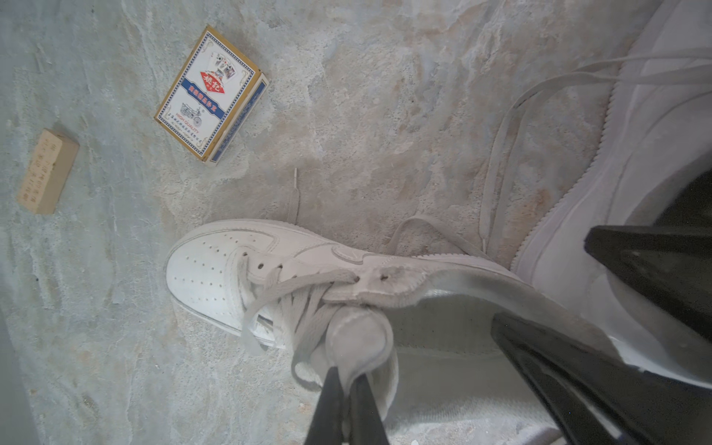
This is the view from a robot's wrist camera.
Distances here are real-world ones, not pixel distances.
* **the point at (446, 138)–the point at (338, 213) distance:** 107mm
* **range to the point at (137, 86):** 229mm
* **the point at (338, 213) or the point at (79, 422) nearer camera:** the point at (338, 213)
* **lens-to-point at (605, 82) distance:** 190mm
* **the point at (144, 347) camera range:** 252mm
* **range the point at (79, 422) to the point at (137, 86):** 334mm
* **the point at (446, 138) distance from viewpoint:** 204mm
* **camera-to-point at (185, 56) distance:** 223mm
